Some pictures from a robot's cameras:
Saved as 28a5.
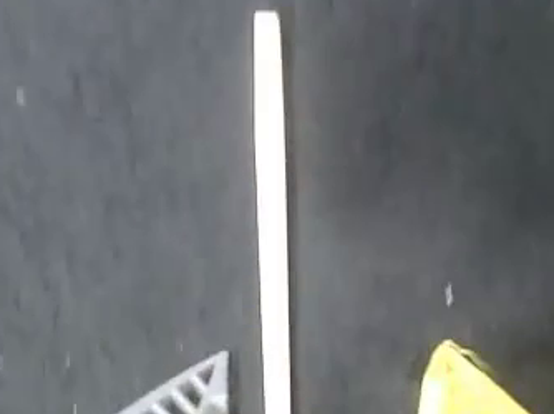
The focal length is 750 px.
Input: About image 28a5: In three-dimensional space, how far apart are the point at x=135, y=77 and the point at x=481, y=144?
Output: About 7.0 centimeters.
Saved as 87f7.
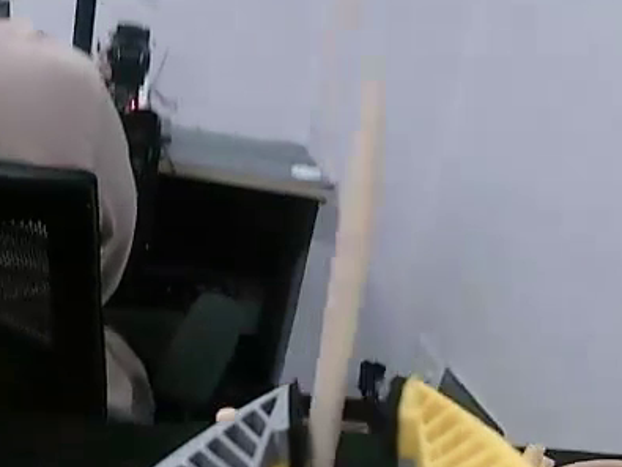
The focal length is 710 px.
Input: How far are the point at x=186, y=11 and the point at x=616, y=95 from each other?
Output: About 95.7 centimeters.
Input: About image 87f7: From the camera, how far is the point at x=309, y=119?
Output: About 170.5 centimeters.
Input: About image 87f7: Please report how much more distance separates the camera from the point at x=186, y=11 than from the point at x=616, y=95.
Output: About 54.4 centimeters.
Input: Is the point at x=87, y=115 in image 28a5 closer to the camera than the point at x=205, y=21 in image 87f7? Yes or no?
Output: Yes.
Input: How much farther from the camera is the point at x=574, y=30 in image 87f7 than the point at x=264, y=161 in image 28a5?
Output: 105.6 centimeters.
